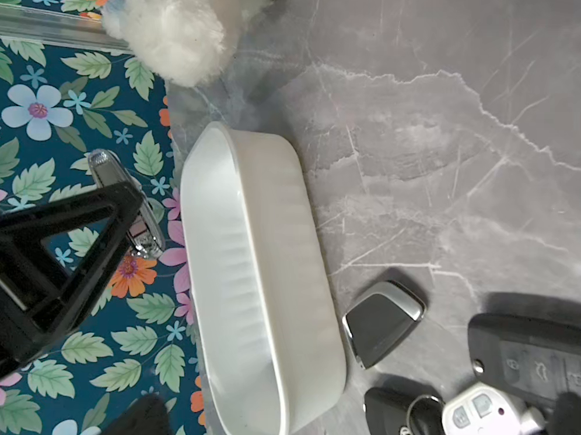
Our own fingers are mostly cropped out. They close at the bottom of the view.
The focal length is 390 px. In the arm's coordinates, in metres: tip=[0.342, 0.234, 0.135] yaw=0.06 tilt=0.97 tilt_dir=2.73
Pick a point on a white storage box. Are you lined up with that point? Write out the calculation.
White storage box: at (274, 356)
Spot straight below the gripper: (578, 303)
Offset right in the picture ≈ -0.157 m
Offset up in the picture ≈ -0.065 m
Picture right, in the arm's axes = (cos(yaw), sin(yaw)) = (cos(0.06), sin(0.06)) = (0.998, 0.060)
Picture up, in the arm's axes = (-sin(yaw), cos(yaw)) = (-0.060, 0.998)
Move = offset right × picture right + offset up × picture up = -0.157 × (0.998, 0.060) + (-0.065) × (-0.060, 0.998) = (-0.153, -0.074) m
Target = tip + move = (0.342, 0.234) + (-0.153, -0.074) = (0.189, 0.160) m
Distance to move = √((-0.153)² + (-0.074)²) = 0.170 m
Lined up (within 0.02 m)? 0.170 ≥ 0.02, so no
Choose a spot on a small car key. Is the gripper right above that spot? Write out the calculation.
Small car key: at (538, 359)
Spot straight below the gripper: (578, 303)
Offset right in the picture ≈ -0.008 m
Offset up in the picture ≈ -0.023 m
Picture right, in the arm's axes = (cos(yaw), sin(yaw)) = (cos(0.06), sin(0.06)) = (0.998, 0.060)
Picture up, in the arm's axes = (-sin(yaw), cos(yaw)) = (-0.060, 0.998)
Move = offset right × picture right + offset up × picture up = -0.008 × (0.998, 0.060) + (-0.023) × (-0.060, 0.998) = (-0.007, -0.023) m
Target = tip + move = (0.342, 0.234) + (-0.007, -0.023) = (0.335, 0.211) m
Distance to move = √((-0.007)² + (-0.023)²) = 0.024 m
Lined up (within 0.02 m)? 0.024 ≥ 0.02, so no
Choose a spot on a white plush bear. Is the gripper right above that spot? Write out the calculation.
White plush bear: at (177, 19)
Spot straight below the gripper: (578, 303)
Offset right in the picture ≈ -0.182 m
Offset up in the picture ≈ 0.136 m
Picture right, in the arm's axes = (cos(yaw), sin(yaw)) = (cos(0.06), sin(0.06)) = (0.998, 0.060)
Picture up, in the arm's axes = (-sin(yaw), cos(yaw)) = (-0.060, 0.998)
Move = offset right × picture right + offset up × picture up = -0.182 × (0.998, 0.060) + 0.136 × (-0.060, 0.998) = (-0.190, 0.125) m
Target = tip + move = (0.342, 0.234) + (-0.190, 0.125) = (0.152, 0.359) m
Distance to move = √((-0.190)² + 0.125²) = 0.227 m
Lined up (within 0.02 m)? 0.227 ≥ 0.02, so no
